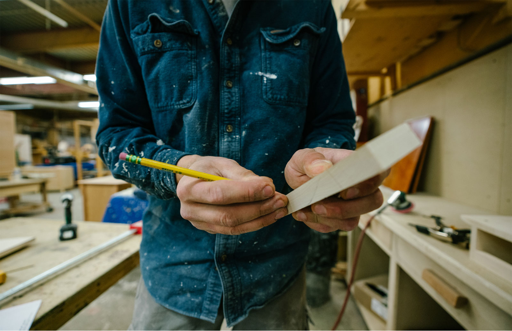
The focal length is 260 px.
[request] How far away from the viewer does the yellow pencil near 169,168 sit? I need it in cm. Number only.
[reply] 29
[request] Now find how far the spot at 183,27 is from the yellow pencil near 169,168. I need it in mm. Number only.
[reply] 222
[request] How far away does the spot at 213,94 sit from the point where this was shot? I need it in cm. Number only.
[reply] 37
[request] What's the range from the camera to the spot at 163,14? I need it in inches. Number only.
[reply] 15
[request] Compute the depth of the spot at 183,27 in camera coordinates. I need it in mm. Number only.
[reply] 374
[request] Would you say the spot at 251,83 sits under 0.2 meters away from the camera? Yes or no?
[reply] No
